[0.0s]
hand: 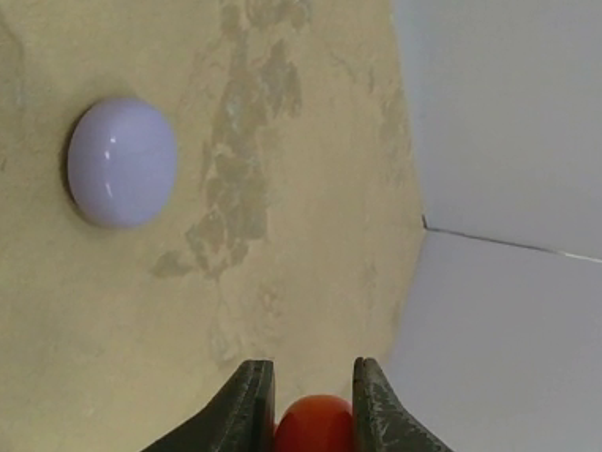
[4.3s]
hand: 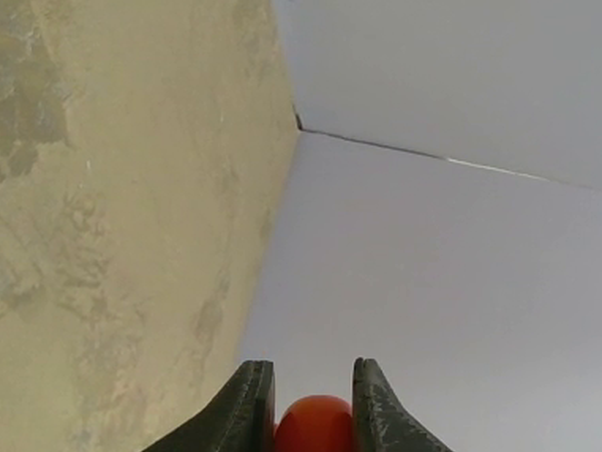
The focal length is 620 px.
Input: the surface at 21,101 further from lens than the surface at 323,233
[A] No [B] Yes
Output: A
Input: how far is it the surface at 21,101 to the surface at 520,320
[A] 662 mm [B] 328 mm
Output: A
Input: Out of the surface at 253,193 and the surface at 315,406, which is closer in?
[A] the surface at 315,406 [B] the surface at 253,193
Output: A
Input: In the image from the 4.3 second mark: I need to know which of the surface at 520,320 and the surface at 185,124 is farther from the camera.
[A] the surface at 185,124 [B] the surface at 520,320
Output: B
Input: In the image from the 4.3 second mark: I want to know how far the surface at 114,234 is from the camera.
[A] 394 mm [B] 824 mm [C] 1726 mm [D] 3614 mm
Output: A
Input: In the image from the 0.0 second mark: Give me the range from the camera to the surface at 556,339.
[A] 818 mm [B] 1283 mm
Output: A
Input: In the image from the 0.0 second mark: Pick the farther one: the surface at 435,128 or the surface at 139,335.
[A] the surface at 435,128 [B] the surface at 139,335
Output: A
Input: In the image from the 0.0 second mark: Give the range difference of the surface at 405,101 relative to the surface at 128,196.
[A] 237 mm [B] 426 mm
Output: B
